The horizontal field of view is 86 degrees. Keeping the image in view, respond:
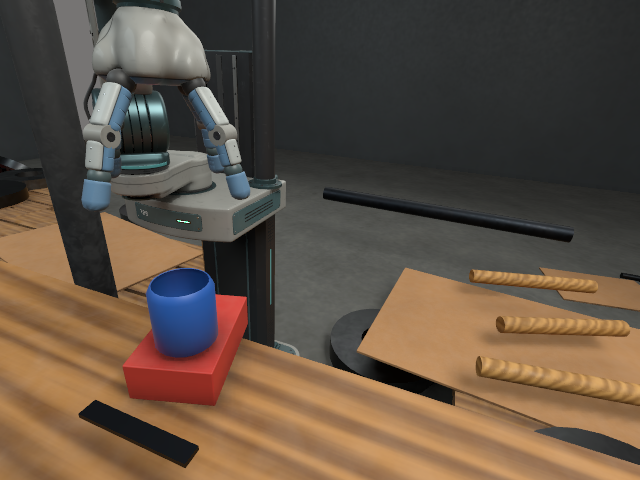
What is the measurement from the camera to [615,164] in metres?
5.110

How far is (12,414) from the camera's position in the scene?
438 millimetres

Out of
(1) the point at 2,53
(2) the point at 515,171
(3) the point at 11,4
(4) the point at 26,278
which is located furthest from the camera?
(2) the point at 515,171

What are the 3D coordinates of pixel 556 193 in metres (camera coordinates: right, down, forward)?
(3.384, -0.665, 4.867)

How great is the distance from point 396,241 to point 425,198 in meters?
1.527

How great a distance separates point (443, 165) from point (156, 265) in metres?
5.260

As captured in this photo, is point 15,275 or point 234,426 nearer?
point 234,426

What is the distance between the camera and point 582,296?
7.479 ft

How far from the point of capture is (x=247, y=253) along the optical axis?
3.521 ft

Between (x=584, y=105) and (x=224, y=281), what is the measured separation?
6063 millimetres

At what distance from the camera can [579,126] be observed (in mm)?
5094

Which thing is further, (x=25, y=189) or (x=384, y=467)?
(x=25, y=189)

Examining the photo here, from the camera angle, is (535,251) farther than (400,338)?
Yes

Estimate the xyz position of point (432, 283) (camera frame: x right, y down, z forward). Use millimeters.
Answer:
(650, 251, 1966)

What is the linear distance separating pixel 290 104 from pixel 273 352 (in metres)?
6.583

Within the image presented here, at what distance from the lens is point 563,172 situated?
537.7 cm

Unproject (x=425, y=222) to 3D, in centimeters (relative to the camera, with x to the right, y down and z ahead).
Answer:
(107.1, -17.8, 345.2)

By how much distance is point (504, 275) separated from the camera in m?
1.772

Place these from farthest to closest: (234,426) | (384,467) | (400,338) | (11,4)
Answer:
(400,338)
(11,4)
(234,426)
(384,467)

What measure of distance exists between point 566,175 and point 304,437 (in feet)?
21.112

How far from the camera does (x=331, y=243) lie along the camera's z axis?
9.359 feet

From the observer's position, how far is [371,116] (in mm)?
6077

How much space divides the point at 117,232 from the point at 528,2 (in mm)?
5959
